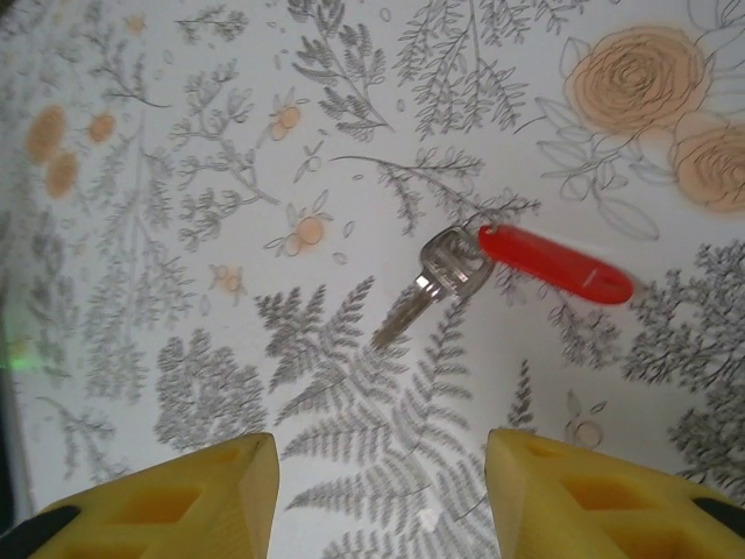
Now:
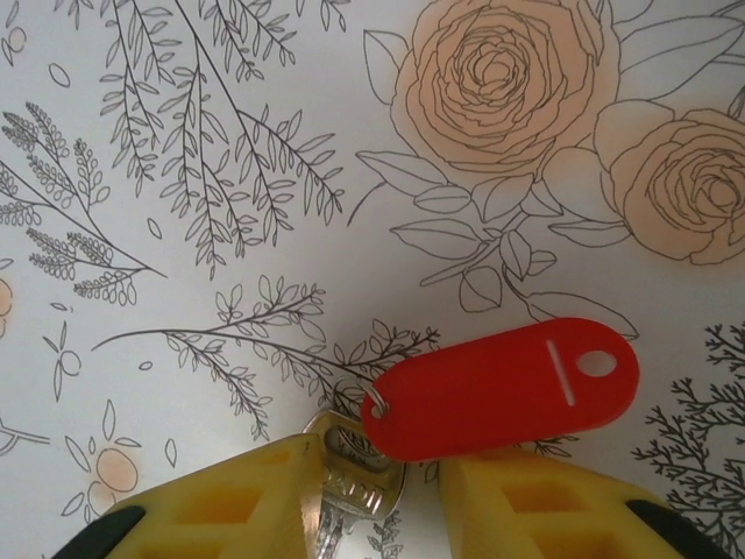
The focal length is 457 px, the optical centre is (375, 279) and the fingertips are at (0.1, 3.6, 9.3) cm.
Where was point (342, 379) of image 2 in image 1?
[472, 214]
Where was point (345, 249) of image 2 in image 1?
[506, 145]
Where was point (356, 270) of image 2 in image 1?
[508, 158]
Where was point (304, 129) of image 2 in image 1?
[512, 78]
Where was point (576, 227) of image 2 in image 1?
[646, 169]
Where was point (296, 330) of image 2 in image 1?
[458, 180]
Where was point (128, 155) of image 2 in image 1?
[404, 64]
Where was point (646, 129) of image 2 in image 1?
[708, 129]
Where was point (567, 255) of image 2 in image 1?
[634, 183]
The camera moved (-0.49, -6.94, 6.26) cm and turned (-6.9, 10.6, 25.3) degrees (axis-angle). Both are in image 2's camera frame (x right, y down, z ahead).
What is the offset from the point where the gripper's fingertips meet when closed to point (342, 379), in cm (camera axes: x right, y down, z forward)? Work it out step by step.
Match in image 1: (472, 214)
Lens distortion: small
With the camera's turn undone = (472, 214) rotated by (6.9, -10.6, -25.3) degrees = (341, 142)
Disparity in y = 142 - 379 = -237 px
Pixels from centre = 142 - 279 = -137 px
Depth = (focal length * move down - pixels from centre * move ahead) / disparity = (457 * (-6.94) - (-137) * 6.26) / (-237) = (-3171.58 - (-857.62)) / (-237) = -2313.96 / (-237) = 9.8 cm
Right of the camera = (x - centre x) * depth / focal length = (342 - 375) * 9.8 / 457 = -0.7 cm
Down from the camera = (y - centre y) * depth / focal length = (379 - 279) * 9.8 / 457 = 2.1 cm
Offset = (right, down, depth) - fingertips = (-0.7, 2.1, 9.8) - (0.1, 3.6, 9.3) = (-0.8, -1.5, 0.5) cm
Between the fingers? maybe
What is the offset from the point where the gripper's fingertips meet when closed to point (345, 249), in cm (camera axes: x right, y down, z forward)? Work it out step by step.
Match in image 1: (506, 145)
Lens distortion: small
With the camera's turn undone = (506, 145) rotated by (6.9, -10.6, -25.3) degrees = (342, 62)
Disparity in y = 62 - 249 = -187 px
Pixels from centre = 62 - 279 = -217 px
Depth = (focal length * move down - pixels from centre * move ahead) / disparity = (457 * (-6.94) - (-217) * 6.26) / (-187) = (-3171.58 - (-1358.42)) / (-187) = -1813.16 / (-187) = 9.7 cm
Right of the camera = (x - centre x) * depth / focal length = (345 - 375) * 9.7 / 457 = -0.6 cm
Down from the camera = (y - centre y) * depth / focal length = (249 - 279) * 9.7 / 457 = -0.6 cm
Offset = (right, down, depth) - fingertips = (-0.6, -0.6, 9.7) - (0.1, 3.6, 9.3) = (-0.7, -4.2, 0.4) cm
Between the fingers? no
